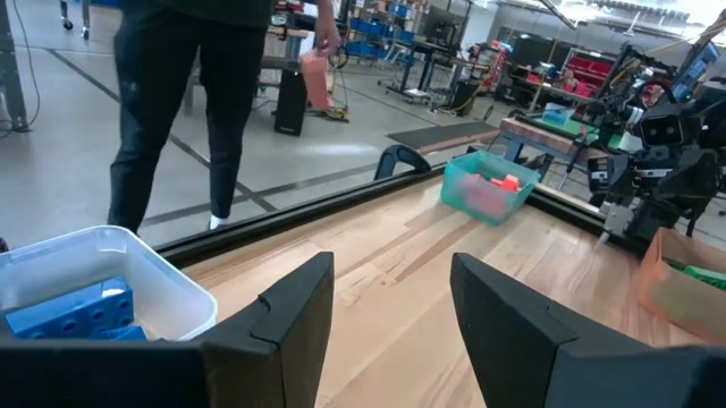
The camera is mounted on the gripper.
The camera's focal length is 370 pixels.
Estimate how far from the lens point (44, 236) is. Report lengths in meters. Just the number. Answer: 1.60
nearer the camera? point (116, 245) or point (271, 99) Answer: point (116, 245)
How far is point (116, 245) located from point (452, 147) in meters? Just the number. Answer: 4.41
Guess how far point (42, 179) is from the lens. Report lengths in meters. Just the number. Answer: 1.97
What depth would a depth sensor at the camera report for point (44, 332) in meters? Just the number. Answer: 0.22
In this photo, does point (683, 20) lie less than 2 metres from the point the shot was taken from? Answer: no
